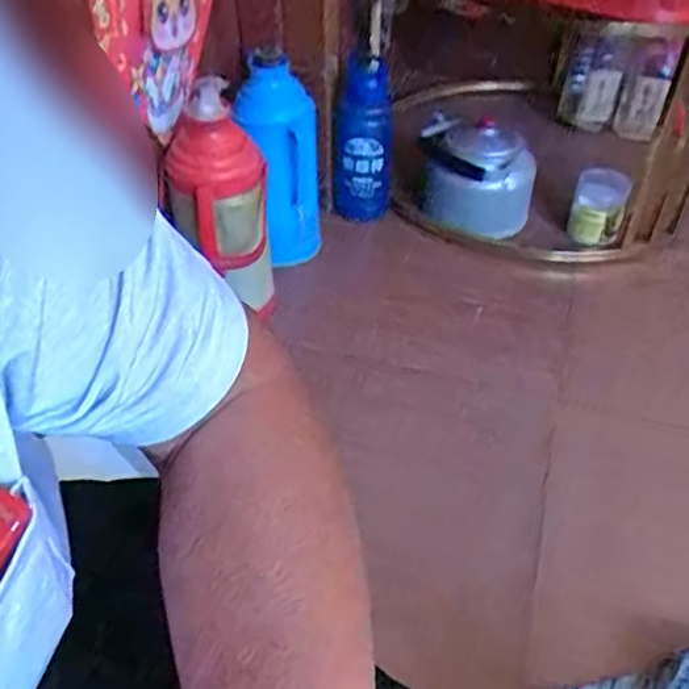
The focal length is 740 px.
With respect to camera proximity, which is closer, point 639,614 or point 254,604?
point 254,604

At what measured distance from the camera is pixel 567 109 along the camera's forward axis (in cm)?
166.2

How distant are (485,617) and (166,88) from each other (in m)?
0.90

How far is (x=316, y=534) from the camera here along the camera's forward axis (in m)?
0.29

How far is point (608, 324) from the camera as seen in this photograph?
4.346ft

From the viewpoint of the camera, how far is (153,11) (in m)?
0.97

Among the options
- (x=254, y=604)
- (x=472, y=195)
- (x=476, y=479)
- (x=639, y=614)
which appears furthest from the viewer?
(x=472, y=195)

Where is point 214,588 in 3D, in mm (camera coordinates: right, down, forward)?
(-48, 90, 273)

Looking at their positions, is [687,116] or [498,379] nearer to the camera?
[498,379]

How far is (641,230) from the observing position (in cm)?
188.7

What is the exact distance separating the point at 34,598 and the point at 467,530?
0.98m

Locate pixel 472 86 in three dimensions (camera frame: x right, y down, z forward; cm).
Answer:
(29.7, -59.9, 170.8)

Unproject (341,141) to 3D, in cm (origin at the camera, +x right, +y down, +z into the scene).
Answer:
(-0.6, -35.6, 129.3)

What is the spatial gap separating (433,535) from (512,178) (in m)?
0.61

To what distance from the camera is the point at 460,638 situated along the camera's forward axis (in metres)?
1.09

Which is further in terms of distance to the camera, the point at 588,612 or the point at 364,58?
the point at 364,58

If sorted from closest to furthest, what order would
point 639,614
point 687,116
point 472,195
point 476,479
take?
point 639,614
point 476,479
point 472,195
point 687,116

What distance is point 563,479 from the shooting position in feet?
3.61

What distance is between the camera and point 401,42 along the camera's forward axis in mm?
1677

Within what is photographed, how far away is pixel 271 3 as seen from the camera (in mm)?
1156

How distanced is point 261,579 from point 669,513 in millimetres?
903

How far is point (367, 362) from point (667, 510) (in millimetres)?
543

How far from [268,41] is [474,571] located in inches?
35.12
